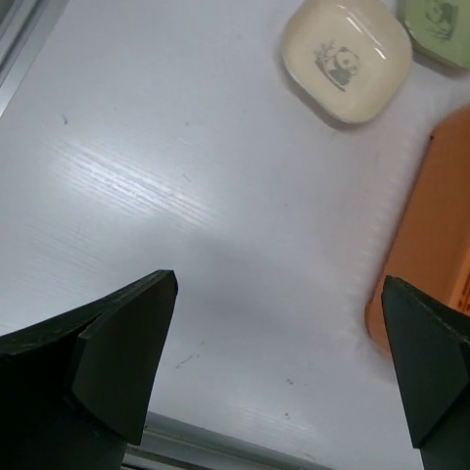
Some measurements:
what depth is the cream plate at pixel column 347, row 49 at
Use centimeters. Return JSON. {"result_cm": 46.4}
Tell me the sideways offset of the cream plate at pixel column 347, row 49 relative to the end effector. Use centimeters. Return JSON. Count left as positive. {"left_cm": -7.0}
